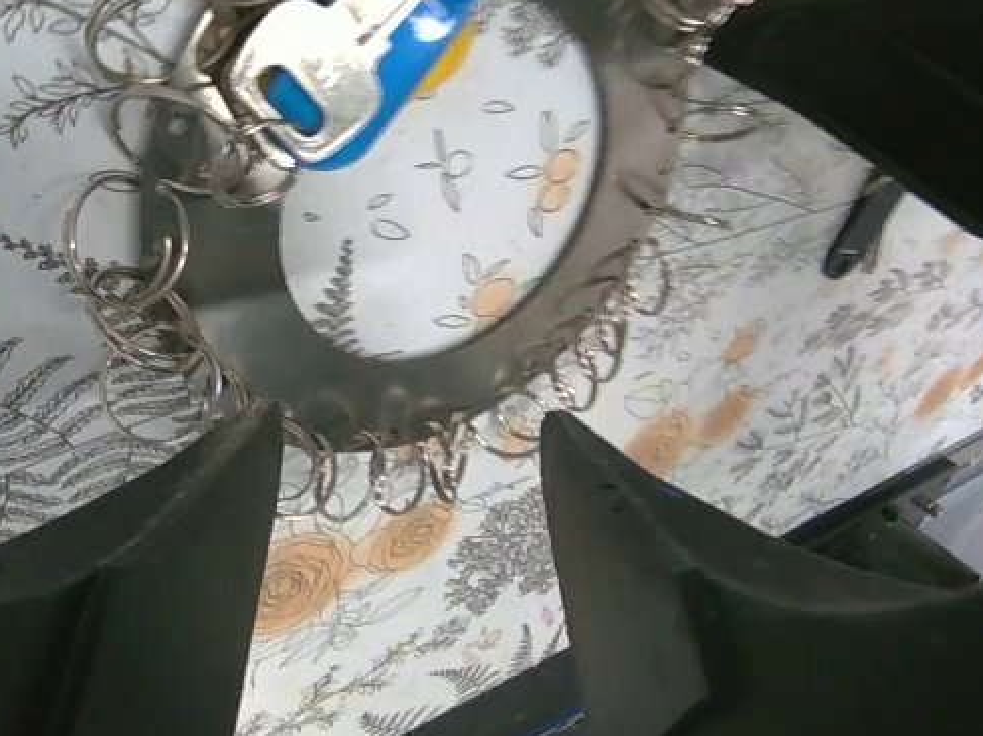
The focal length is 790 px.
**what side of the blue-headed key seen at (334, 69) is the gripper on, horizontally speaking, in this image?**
right

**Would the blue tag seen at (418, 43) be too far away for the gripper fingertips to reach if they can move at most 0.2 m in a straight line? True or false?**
false

